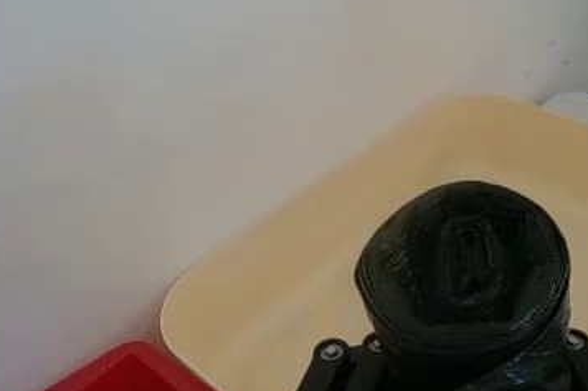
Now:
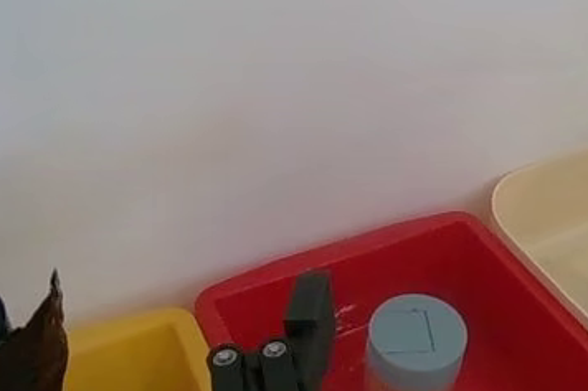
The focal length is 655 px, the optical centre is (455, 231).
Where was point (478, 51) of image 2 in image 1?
[52, 181]
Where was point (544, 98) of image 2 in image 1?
[180, 188]
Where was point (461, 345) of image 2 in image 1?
out of view
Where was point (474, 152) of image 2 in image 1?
[120, 274]
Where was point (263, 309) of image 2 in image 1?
out of view
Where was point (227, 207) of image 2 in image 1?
out of view
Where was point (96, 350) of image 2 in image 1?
out of view
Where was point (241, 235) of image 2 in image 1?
out of view
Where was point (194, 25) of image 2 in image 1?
out of view
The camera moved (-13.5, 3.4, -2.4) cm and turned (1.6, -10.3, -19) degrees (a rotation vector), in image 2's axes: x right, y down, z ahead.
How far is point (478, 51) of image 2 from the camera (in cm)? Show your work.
In image 1: (52, 181)
Lens distortion: small
Without the rotation = (52, 181) rotated by (-1.6, 10.3, 19) degrees = (230, 103)
Shift in x = 230 - 478 = -248 px
Pixels from centre = 230 - 455 = -225 px
Depth = (focal length · move right - pixels from centre · move ahead) / shift = (655 · (-13.5) - (-225) · (-2.4)) / (-248) = (-8842.5 - 540) / (-248) = -9382.5 / (-248) = 37.8 cm
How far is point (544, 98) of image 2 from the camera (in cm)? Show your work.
In image 1: (180, 188)
Lens distortion: small
Without the rotation = (180, 188) rotated by (-1.6, 10.3, 19) degrees = (333, 144)
Shift in x = 333 - 544 = -211 px
Pixels from centre = 333 - 455 = -122 px
Depth = (focal length · move right - pixels from centre · move ahead) / shift = (655 · (-13.5) - (-122) · (-2.4)) / (-211) = (-8842.5 - 292.8) / (-211) = -9135.3 / (-211) = 43.3 cm
